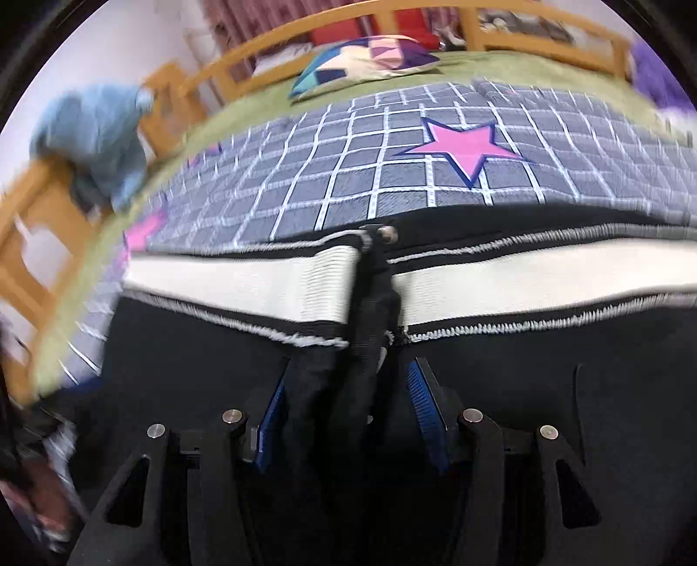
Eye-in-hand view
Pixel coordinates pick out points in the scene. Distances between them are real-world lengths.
Distance (the spot at (x=131, y=195), the spot at (x=499, y=182)): 859 millimeters
measured depth of the spot at (x=428, y=493): 82 millimeters
the spot at (x=497, y=200) depth estimate: 165 millimeters
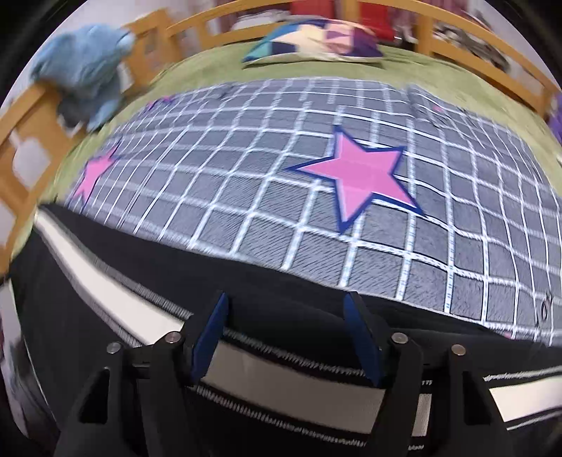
Distance (the spot at (x=438, y=168), the spot at (x=305, y=59)): 439 millimeters
measured depth of the spot at (x=259, y=317): 117 millimeters
the spot at (x=280, y=55) depth estimate: 390 millimeters
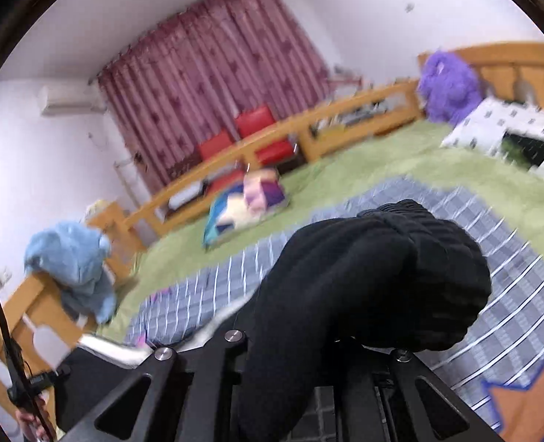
Distance (the spot at (x=451, y=145), the spot at (x=404, y=56)): 923 millimeters
measured depth of the spot at (x=404, y=56): 1025 millimeters
the spot at (x=433, y=313) depth estimate: 77 millimeters
